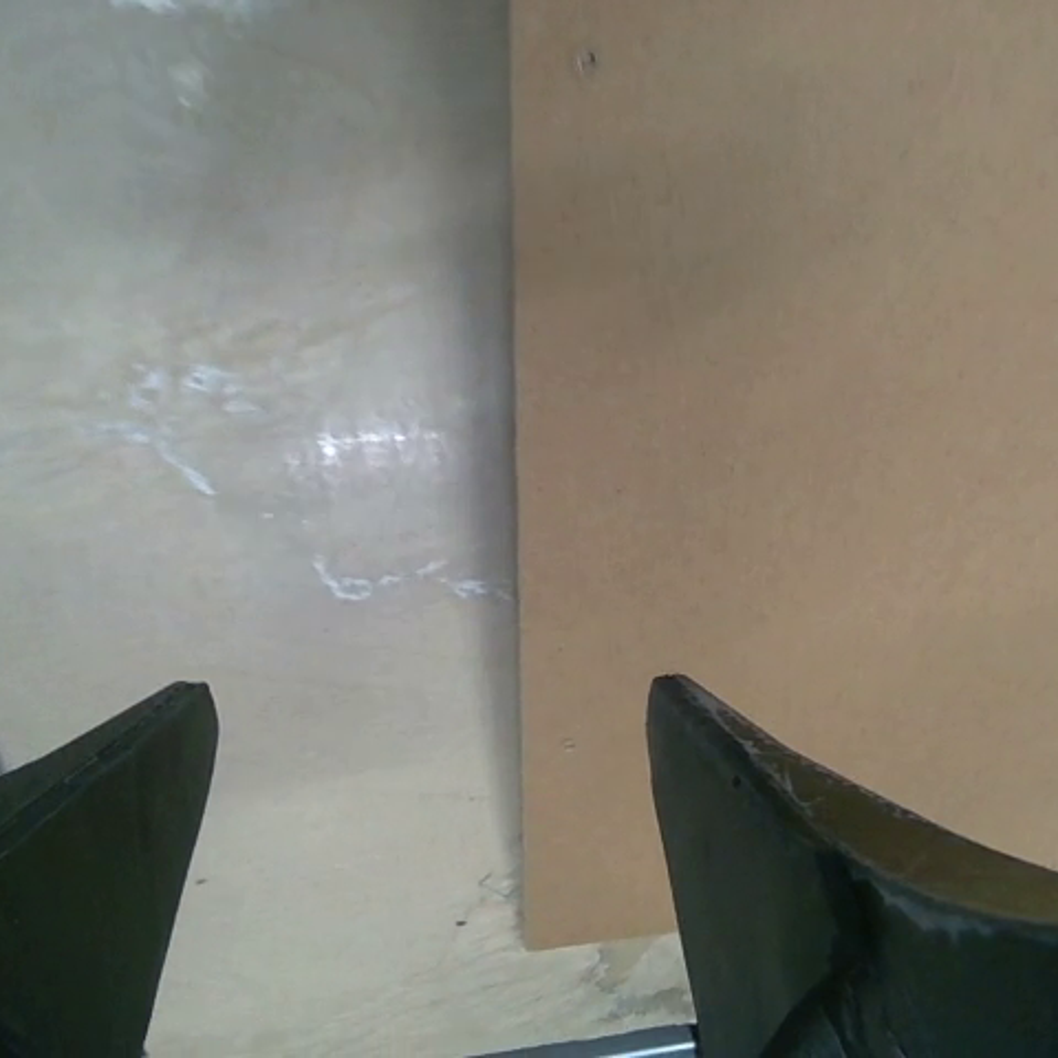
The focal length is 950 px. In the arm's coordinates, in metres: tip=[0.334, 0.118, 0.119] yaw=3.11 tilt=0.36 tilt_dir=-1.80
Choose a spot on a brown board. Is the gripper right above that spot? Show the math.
Brown board: pixel (957, 252)
Where the gripper would land: (419, 451)
Error right in the image ≈ 0.109 m
Error up in the image ≈ 0.054 m
Image right, in the arm's axes = (cos(yaw), sin(yaw)) = (cos(3.11), sin(3.11)) = (-1.000, 0.032)
Image up, in the arm's axes = (-sin(yaw), cos(yaw)) = (-0.032, -1.000)
Move = error right · image right + error up · image up = 0.109 · (-1.000, 0.032) + 0.054 · (-0.032, -1.000) = (-0.111, -0.051) m
New position = tip + move = (0.334, 0.118) + (-0.111, -0.051) = (0.223, 0.067) m
Distance to move = √((-0.111)² + (-0.051)²) = 0.122 m
Lined up (within 0.02 m)? 0.122 ≥ 0.02, so no
